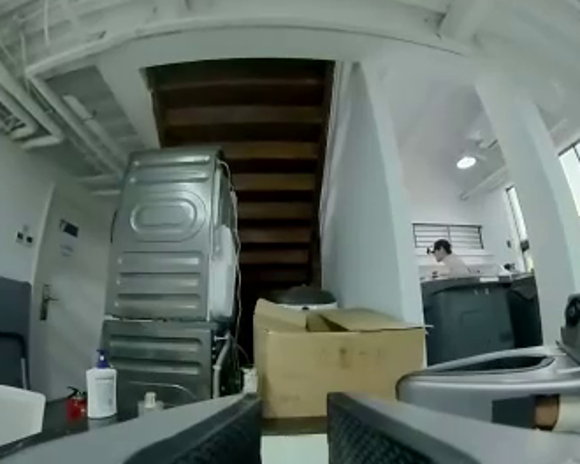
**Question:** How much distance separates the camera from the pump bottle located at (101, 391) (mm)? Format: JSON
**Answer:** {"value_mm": 573}

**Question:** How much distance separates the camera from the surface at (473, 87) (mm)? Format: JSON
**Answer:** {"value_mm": 1563}

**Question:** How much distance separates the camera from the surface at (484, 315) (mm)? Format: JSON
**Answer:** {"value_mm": 1094}

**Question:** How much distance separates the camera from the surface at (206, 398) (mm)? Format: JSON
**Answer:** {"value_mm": 890}

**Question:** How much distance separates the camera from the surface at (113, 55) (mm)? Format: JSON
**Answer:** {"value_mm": 1288}

